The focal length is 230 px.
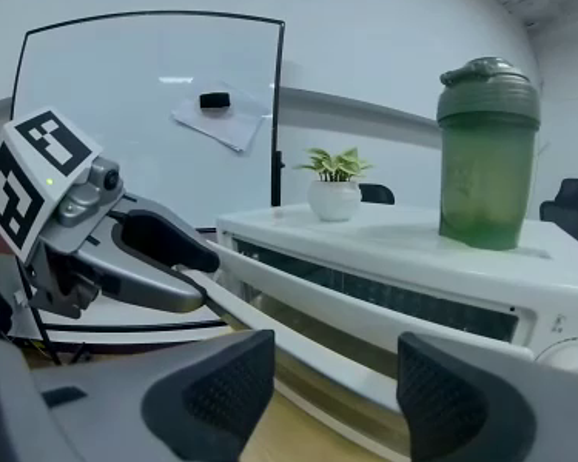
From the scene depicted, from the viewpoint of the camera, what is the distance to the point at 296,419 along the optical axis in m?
0.28

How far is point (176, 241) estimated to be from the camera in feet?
0.73

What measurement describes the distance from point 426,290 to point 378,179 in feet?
4.60

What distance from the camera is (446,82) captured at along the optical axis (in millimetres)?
134

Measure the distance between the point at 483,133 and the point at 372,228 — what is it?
13.1 centimetres

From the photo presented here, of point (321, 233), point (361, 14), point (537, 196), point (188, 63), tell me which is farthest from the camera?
point (537, 196)

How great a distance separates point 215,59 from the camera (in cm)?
78.0

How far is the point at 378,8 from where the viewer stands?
969 millimetres

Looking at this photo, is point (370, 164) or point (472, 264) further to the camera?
point (370, 164)

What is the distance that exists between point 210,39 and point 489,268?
1104 mm

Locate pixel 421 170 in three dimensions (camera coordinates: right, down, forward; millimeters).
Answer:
(944, -441, 1452)

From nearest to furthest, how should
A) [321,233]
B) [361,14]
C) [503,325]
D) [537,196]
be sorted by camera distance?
1. [503,325]
2. [321,233]
3. [361,14]
4. [537,196]

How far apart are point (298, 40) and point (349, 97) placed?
0.40 meters

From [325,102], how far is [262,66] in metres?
0.49

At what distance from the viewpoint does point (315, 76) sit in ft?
3.37

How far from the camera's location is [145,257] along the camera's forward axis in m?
0.17

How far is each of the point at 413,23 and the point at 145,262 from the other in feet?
6.01

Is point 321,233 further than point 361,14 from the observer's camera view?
No

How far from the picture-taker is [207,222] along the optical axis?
935 millimetres

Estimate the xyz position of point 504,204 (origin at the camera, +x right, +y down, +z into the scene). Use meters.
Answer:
(0.154, -0.018, 0.122)

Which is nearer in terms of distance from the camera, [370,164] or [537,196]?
[370,164]

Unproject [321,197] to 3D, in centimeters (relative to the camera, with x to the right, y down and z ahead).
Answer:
(3.4, -3.6, 24.7)

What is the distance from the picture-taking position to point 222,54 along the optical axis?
2.562 ft
